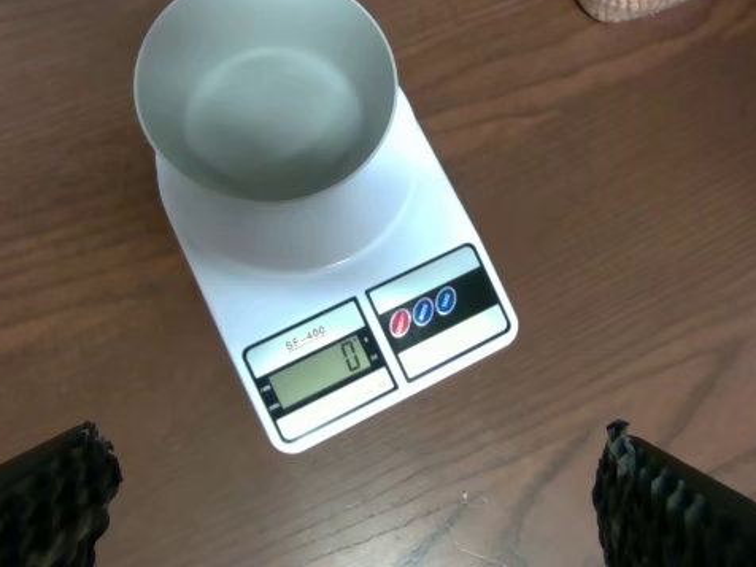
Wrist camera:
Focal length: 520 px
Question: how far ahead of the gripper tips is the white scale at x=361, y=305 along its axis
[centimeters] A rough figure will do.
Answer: 18 centimeters.

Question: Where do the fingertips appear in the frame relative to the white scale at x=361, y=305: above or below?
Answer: Below.

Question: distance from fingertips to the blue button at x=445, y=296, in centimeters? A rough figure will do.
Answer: 20 centimeters.

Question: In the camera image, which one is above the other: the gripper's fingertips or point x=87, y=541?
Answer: The gripper's fingertips.

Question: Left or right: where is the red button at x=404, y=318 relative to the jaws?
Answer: Right.

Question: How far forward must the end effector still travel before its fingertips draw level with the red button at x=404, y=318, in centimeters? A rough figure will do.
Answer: 18 centimeters.

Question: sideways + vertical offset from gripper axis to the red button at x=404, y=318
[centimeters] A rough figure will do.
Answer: Right 2 centimeters, down 7 centimeters.

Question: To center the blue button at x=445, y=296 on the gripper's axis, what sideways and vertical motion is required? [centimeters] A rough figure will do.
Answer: Right 5 centimeters, down 6 centimeters.

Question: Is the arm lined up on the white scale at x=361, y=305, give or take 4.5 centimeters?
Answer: No.

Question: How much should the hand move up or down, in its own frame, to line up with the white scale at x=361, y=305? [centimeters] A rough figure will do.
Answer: Down 6 centimeters.

